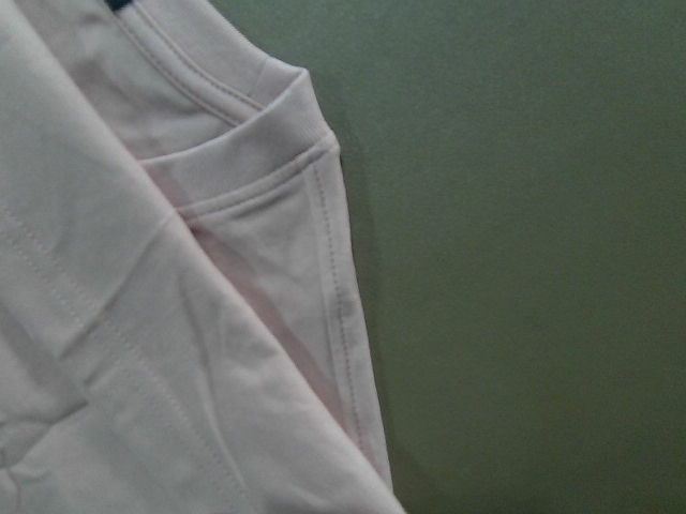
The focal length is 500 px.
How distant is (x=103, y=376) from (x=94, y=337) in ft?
0.040

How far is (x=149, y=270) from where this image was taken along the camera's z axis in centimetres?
15.1

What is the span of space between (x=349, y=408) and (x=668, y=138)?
12.5cm

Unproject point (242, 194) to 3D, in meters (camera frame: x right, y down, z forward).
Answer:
(-0.031, -0.018, 0.150)

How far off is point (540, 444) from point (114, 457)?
0.132 metres

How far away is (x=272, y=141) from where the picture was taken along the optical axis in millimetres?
148

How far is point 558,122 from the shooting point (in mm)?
147

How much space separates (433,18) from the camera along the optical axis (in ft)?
0.482

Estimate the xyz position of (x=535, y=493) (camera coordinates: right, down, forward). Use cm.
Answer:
(5.9, 7.4, 15.3)

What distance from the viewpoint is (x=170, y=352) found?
5.99 inches

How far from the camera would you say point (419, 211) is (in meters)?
0.150

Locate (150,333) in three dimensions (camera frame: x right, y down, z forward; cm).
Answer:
(-5.9, 2.4, 15.2)

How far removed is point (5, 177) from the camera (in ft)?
0.490

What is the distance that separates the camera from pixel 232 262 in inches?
5.99

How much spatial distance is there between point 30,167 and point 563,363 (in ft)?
0.563

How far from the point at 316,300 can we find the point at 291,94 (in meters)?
0.062

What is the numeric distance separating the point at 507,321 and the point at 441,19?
9.3 centimetres

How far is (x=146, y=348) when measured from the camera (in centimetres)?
15.2
